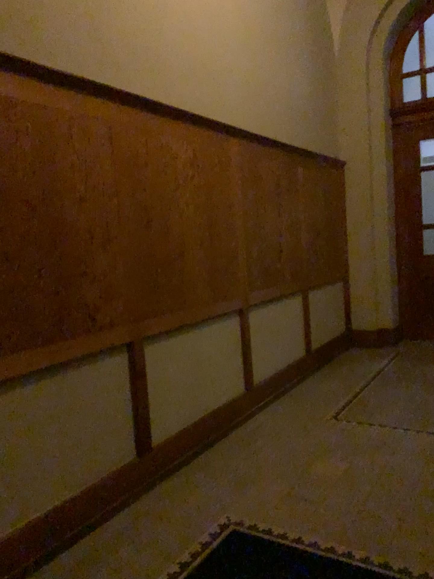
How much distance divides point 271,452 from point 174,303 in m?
1.16

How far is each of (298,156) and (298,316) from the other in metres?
1.58

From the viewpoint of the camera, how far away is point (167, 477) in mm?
2910

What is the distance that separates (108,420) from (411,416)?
7.42 feet

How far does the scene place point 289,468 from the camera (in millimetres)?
2936

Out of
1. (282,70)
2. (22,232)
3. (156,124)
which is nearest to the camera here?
(22,232)

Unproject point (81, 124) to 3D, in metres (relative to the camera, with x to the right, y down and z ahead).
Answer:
(-0.68, -0.80, 2.44)

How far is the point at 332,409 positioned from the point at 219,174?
80.1 inches

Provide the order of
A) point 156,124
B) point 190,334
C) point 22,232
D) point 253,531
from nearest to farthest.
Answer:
1. point 22,232
2. point 253,531
3. point 156,124
4. point 190,334

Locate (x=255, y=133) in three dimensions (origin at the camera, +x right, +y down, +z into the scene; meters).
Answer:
(0.33, -1.25, 4.05)

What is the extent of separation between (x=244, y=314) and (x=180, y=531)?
1819 millimetres

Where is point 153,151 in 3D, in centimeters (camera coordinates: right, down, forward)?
(-38, -79, 293)

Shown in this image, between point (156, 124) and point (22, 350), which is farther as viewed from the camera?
point (156, 124)

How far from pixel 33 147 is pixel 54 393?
1.15 meters

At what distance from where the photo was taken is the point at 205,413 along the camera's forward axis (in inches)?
133

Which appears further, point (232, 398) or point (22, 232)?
point (232, 398)

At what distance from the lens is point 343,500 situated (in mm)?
2545

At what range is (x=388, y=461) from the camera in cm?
294

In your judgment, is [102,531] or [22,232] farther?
[102,531]

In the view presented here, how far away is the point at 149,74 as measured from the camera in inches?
116

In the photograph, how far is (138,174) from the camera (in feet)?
9.18

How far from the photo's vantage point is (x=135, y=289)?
277cm

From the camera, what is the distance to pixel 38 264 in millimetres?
2207
